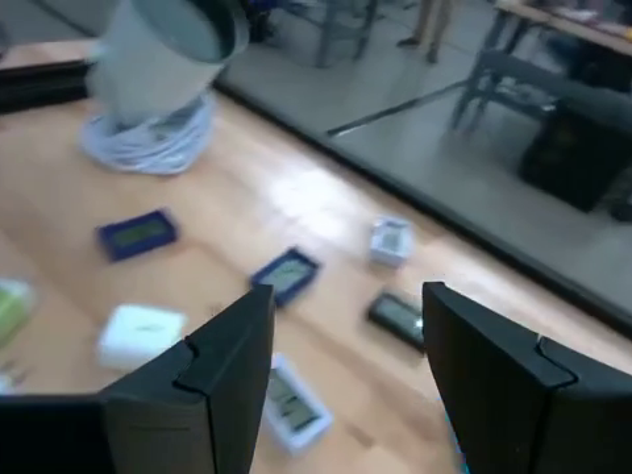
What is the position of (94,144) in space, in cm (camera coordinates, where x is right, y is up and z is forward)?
(-23.0, 9.6, 44.2)

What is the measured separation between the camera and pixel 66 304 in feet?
1.045

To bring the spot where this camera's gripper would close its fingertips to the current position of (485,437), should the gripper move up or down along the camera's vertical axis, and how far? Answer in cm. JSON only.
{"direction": "down", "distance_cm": 1.8}

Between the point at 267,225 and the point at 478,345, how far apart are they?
14.73 inches

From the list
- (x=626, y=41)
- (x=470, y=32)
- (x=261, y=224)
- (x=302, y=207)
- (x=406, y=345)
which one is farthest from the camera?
(x=470, y=32)

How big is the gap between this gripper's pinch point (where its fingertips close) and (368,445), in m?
0.221

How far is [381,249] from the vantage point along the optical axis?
42.9 cm

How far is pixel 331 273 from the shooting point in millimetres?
410

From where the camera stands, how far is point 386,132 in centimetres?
269.2

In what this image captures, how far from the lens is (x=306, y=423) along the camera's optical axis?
0.910 ft

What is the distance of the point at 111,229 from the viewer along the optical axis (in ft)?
1.200

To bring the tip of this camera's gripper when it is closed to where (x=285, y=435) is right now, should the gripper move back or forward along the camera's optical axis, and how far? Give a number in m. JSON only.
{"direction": "forward", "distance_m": 0.160}

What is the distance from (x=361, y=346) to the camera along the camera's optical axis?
352mm

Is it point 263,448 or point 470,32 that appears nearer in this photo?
point 263,448

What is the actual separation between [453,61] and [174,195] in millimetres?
4097

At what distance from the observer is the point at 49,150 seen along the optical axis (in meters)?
0.450

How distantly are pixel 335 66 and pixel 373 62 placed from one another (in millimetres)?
481

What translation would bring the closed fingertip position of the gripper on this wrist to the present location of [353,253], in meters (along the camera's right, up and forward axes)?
(0.028, 0.001, 0.331)

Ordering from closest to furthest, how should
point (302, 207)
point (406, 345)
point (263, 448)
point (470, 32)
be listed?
1. point (263, 448)
2. point (406, 345)
3. point (302, 207)
4. point (470, 32)

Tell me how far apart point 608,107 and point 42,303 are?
275.4 cm

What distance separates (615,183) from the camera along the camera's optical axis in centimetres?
235.3

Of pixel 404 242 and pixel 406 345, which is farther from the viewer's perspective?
pixel 404 242

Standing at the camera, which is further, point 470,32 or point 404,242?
point 470,32

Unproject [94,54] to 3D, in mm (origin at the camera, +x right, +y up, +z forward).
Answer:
(-213, 175, 409)

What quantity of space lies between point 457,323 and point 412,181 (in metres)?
2.296

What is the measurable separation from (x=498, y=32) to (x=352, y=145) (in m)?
1.320

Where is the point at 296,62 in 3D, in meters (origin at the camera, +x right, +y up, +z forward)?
(-0.145, 1.327, 3.258)
